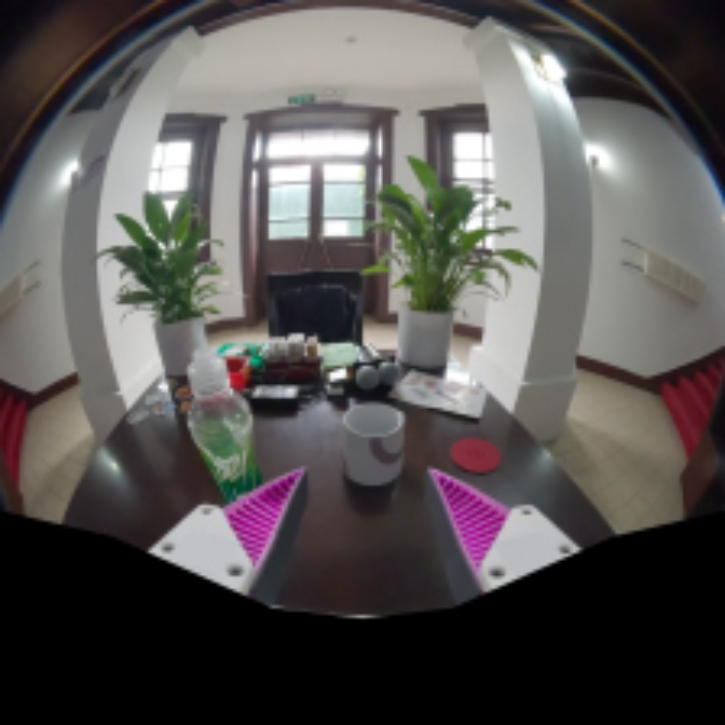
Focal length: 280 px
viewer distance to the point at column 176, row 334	0.63m
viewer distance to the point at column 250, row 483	0.29m
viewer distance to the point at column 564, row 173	0.83m
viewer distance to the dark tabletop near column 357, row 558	0.27m
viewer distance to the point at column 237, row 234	3.10m
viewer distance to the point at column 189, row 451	0.42m
